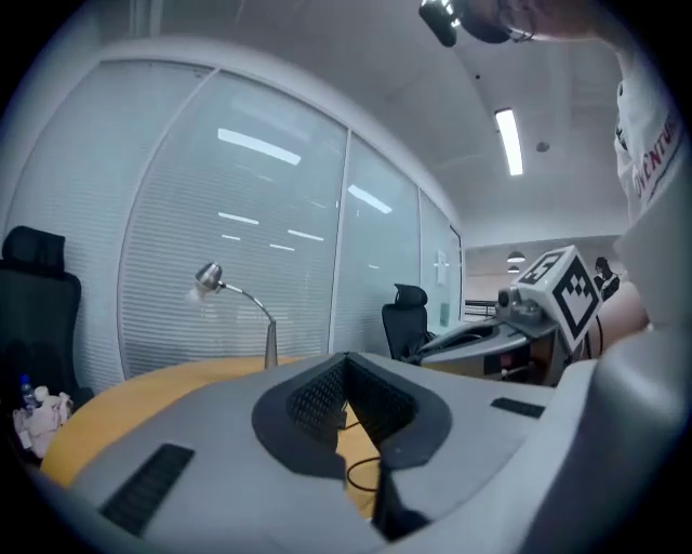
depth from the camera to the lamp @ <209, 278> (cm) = 31.2
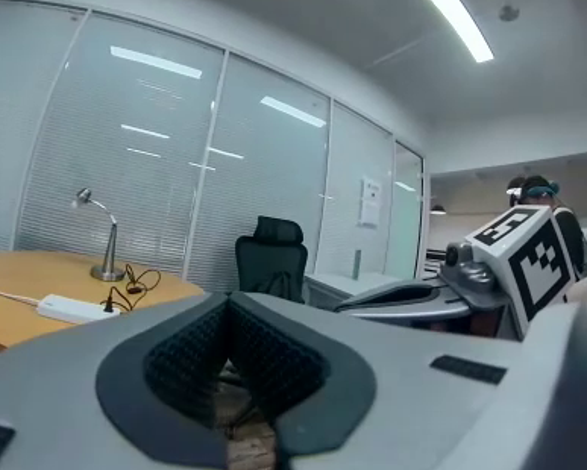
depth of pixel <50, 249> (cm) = 86.2
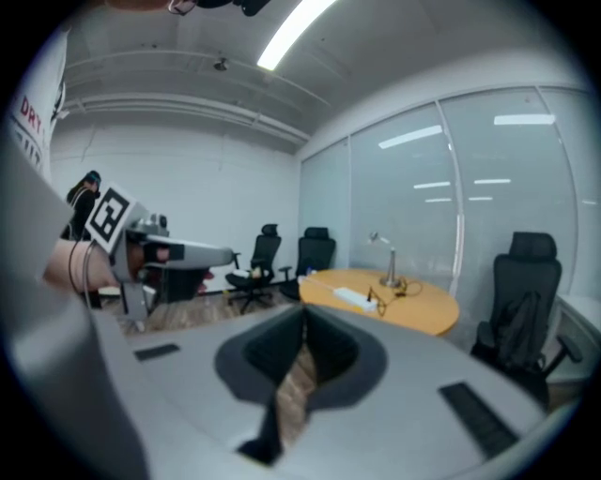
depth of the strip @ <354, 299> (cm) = 63.5
